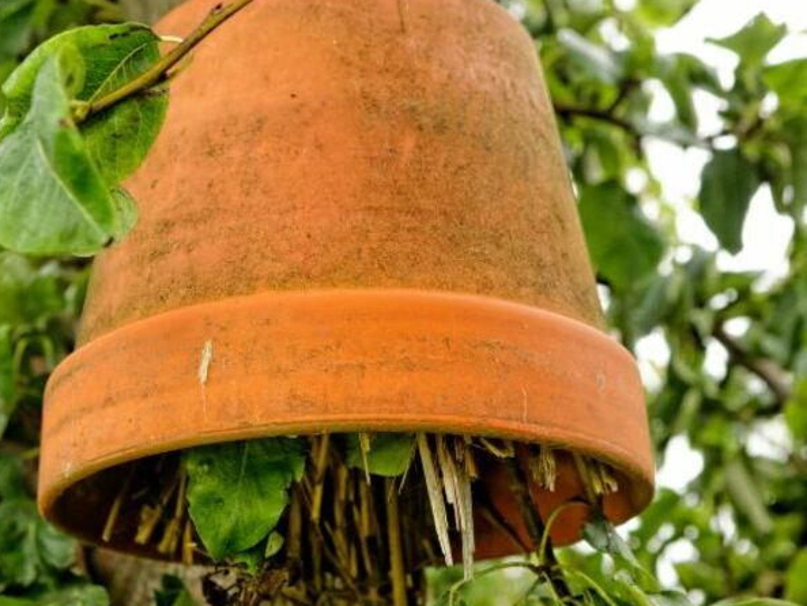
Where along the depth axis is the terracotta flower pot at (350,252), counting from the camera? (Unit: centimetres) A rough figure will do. 54 cm
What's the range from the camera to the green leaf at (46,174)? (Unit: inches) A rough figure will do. 18 in
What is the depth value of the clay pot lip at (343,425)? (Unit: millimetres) 507 mm
